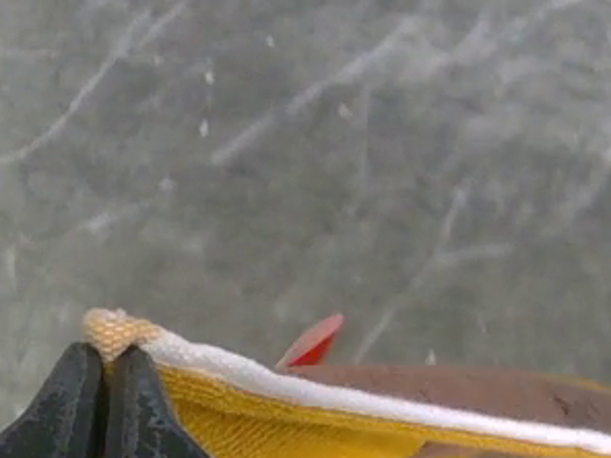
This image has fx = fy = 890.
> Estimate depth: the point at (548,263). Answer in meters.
0.324
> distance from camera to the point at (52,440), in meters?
0.097
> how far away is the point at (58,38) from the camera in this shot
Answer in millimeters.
260
